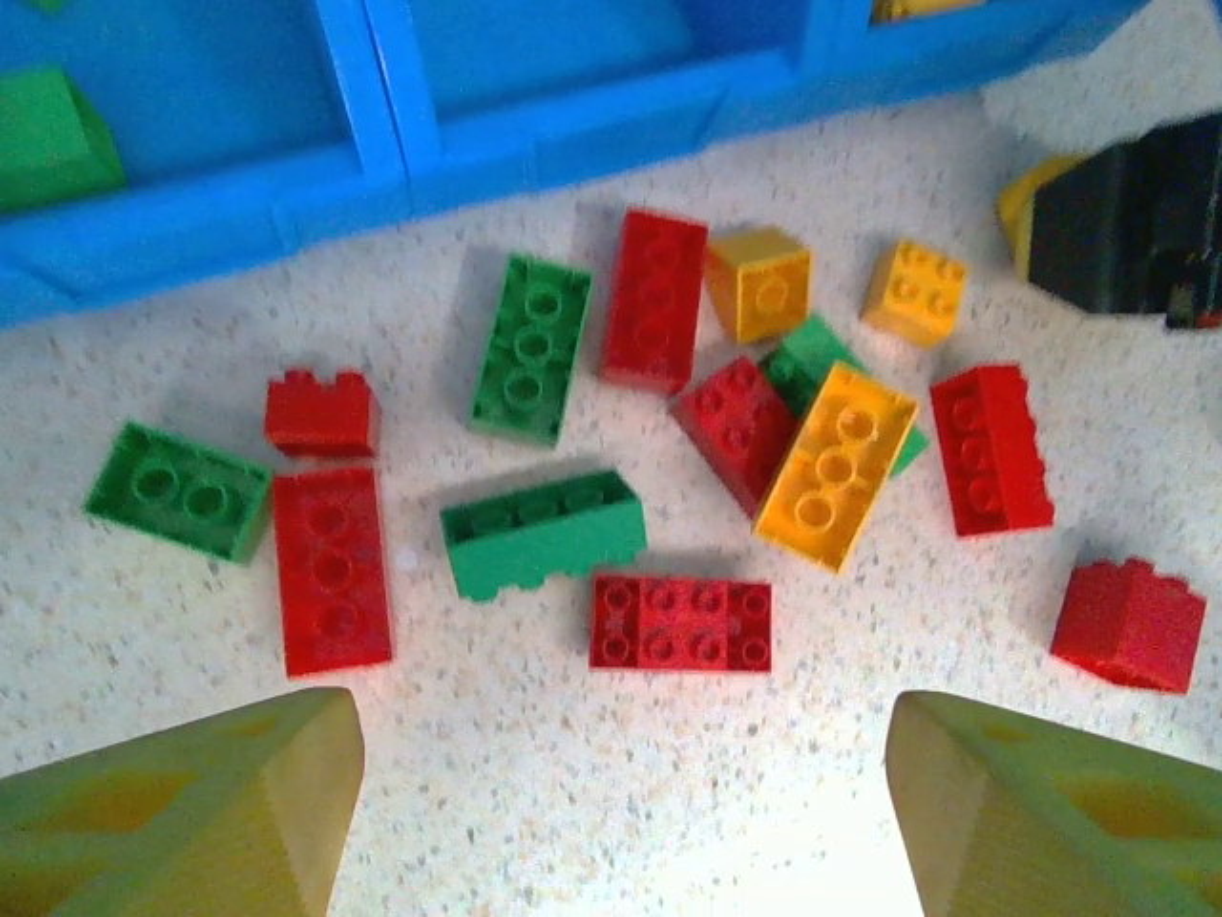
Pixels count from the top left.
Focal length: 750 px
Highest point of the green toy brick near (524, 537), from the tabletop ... 1.4 in.
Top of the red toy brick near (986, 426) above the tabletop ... 1.2 in.
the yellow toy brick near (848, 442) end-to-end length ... 2.4 in.
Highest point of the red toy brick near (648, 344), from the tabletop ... 0.9 in.
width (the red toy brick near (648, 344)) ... 1.3 in.
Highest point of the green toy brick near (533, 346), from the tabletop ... 0.8 in.
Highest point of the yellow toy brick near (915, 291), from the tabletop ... 0.9 in.
